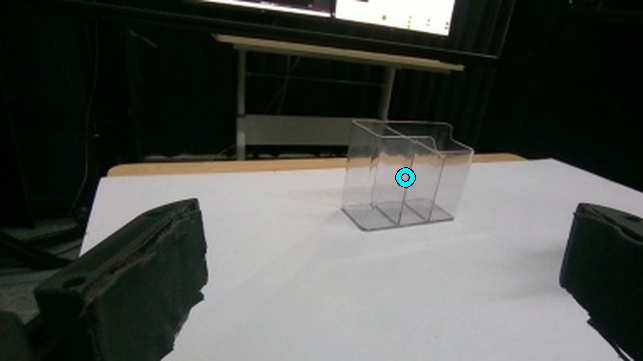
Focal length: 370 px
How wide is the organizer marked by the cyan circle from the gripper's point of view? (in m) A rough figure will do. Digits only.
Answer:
0.13
